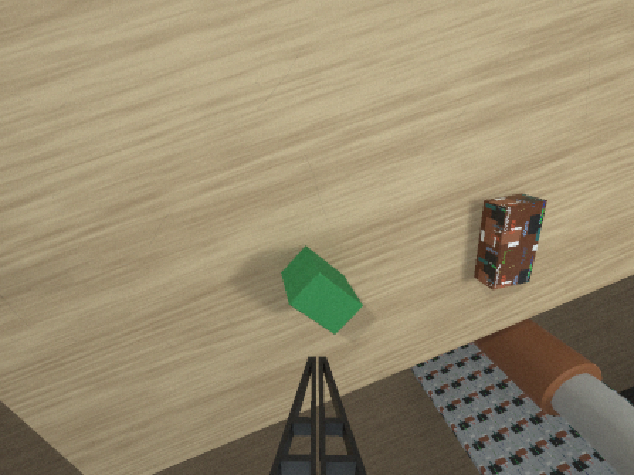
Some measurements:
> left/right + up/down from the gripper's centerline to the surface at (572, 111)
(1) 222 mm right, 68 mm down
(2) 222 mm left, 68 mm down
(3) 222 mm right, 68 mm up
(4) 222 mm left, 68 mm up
3
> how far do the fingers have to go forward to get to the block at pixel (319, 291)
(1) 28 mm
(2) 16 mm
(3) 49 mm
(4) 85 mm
4
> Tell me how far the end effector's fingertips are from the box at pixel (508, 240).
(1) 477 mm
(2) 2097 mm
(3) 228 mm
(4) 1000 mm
3
